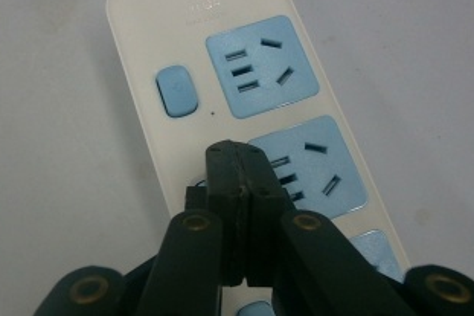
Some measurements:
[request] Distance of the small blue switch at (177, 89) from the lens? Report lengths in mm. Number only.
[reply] 116
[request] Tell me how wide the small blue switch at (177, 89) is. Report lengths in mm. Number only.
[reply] 12
